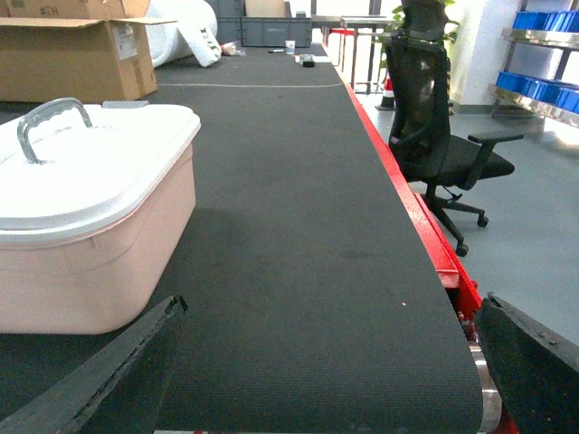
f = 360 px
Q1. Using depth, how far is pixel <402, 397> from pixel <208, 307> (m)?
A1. I'd say 0.215 m.

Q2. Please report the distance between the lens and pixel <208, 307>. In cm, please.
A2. Depth: 39.9 cm.

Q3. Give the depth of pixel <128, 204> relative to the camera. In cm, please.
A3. 29.3 cm from the camera.

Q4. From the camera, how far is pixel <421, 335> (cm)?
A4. I'd say 37.0 cm.

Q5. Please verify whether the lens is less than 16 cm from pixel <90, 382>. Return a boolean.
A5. true

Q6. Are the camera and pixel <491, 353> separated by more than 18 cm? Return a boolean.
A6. false

